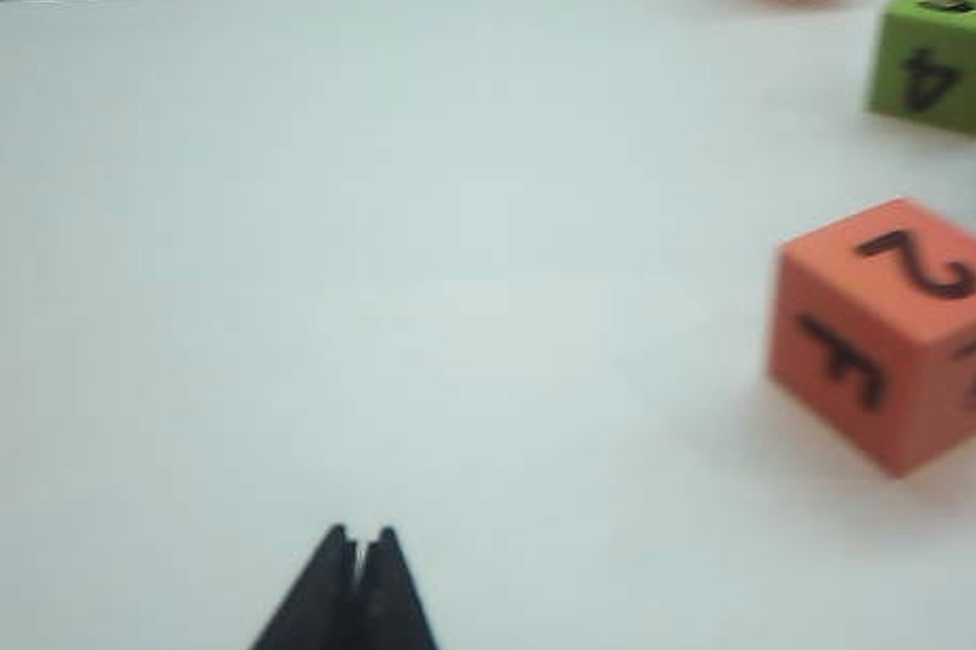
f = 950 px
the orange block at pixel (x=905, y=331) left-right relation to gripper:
Right
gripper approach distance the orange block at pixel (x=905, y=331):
0.130 m
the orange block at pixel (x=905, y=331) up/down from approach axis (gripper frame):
0.075 m down
